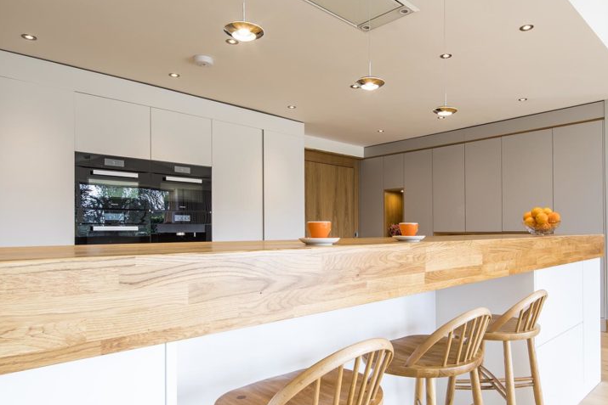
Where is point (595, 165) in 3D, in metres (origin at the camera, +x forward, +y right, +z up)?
(4.50, 3.20, 0.40)

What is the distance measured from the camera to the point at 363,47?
330cm

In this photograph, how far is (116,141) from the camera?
4.06 meters

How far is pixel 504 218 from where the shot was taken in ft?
17.3

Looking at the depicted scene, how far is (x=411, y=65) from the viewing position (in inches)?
143

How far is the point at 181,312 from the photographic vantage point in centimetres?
89

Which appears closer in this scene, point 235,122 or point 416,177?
point 235,122

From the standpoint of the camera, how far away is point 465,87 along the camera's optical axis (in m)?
4.15

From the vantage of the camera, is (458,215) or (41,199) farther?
(458,215)

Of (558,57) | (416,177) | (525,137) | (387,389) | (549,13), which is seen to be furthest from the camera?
(416,177)

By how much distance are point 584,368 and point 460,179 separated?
3.49m

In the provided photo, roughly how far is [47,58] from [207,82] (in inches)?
47.6

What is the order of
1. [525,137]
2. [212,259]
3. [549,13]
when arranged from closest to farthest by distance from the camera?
1. [212,259]
2. [549,13]
3. [525,137]

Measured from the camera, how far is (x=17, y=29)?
322 centimetres

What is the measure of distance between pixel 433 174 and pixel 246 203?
112 inches

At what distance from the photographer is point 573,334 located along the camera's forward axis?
251cm

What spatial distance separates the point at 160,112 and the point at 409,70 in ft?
7.72

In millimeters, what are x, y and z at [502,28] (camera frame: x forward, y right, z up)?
(2918, 1363, 1187)

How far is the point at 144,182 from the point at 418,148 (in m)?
3.88

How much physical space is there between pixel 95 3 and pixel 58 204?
1.63 meters

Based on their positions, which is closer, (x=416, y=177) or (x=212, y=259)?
(x=212, y=259)

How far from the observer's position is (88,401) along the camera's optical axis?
2.52 ft

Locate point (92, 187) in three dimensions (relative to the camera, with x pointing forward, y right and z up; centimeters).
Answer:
(389, -174, 12)
